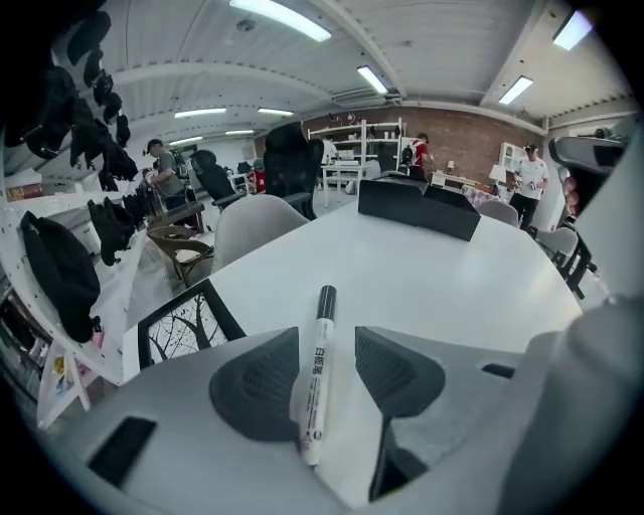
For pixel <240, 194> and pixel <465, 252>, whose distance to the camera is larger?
pixel <240, 194>
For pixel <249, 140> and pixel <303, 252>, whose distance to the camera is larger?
pixel <249, 140>
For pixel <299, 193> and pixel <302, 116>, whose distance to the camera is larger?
pixel <302, 116>
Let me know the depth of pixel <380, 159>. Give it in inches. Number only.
73.4
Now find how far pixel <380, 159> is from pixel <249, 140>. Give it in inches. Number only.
205.8
